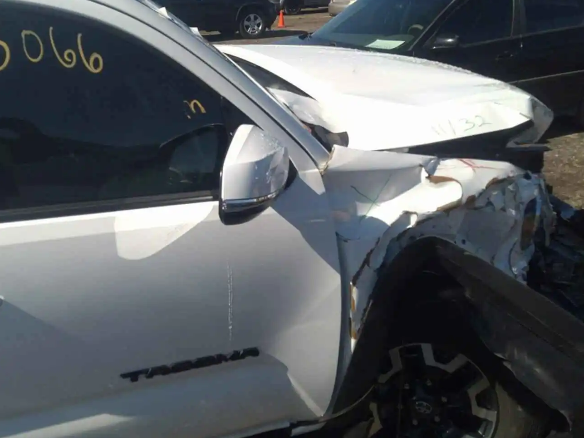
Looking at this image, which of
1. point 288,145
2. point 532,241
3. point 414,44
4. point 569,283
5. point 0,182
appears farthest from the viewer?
point 414,44

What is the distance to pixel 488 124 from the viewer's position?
9.22ft

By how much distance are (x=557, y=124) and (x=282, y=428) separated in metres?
5.77

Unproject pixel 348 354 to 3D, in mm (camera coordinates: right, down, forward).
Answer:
(179, 432, 2042)

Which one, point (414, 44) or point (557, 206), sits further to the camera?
point (414, 44)

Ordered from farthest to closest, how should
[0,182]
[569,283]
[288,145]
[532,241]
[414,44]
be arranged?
[414,44]
[569,283]
[532,241]
[288,145]
[0,182]

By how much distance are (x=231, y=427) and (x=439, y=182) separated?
3.52 ft

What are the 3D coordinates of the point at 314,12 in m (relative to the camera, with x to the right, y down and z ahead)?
(0.84, -7.89, 23.84)

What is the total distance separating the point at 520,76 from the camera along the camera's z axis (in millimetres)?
5881

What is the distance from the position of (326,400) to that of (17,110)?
1.30 metres

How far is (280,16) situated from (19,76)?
17.4m

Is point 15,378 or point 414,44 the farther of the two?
point 414,44

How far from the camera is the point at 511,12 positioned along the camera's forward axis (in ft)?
19.5

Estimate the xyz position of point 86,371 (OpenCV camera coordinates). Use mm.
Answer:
(-562, 415, 1688)

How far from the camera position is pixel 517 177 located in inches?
97.2

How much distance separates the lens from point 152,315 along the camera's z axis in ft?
5.62

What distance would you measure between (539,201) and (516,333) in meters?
0.86

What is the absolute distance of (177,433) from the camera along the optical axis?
1885 millimetres

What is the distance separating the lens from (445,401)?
7.67 feet

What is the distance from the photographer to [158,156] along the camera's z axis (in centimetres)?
177

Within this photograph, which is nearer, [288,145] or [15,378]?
[15,378]

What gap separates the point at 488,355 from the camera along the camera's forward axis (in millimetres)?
2169

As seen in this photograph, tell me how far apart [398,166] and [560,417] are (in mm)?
999
